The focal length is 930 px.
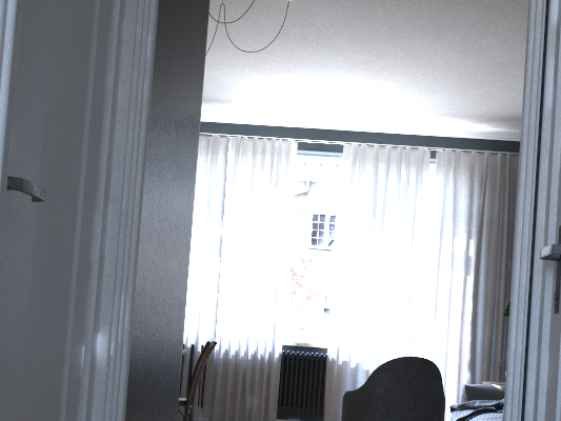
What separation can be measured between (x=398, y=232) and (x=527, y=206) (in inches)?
258

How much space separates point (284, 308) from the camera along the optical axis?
892 cm

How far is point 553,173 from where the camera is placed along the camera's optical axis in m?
2.27

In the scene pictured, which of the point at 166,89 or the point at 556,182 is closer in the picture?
the point at 556,182

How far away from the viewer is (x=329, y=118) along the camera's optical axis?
29.8 feet

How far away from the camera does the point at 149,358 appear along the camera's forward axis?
296 cm

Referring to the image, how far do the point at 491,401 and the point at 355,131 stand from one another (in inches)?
128

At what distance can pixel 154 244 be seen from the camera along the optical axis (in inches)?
115

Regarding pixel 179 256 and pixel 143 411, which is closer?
pixel 143 411

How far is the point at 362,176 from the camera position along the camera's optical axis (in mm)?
8976

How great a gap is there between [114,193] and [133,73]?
315 mm

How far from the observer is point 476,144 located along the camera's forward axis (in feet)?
30.1

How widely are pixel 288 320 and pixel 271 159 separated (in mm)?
1567

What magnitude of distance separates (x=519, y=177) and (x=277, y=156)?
6776mm

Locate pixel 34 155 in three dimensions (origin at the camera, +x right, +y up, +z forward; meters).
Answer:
(-0.49, 0.11, 1.92)

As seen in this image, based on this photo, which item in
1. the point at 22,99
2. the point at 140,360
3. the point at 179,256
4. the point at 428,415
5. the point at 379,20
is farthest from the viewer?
the point at 379,20

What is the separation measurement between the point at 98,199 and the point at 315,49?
486 centimetres

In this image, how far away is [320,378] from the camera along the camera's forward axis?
8793 millimetres

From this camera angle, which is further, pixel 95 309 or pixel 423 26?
pixel 423 26

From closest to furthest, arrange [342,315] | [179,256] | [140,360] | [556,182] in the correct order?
[556,182] < [140,360] < [179,256] < [342,315]

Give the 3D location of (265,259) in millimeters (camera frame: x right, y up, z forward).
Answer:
(-140, -470, 8932)

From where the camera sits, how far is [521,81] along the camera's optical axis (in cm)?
737

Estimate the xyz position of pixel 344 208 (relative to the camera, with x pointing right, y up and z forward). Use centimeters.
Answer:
(62, 1, 899)
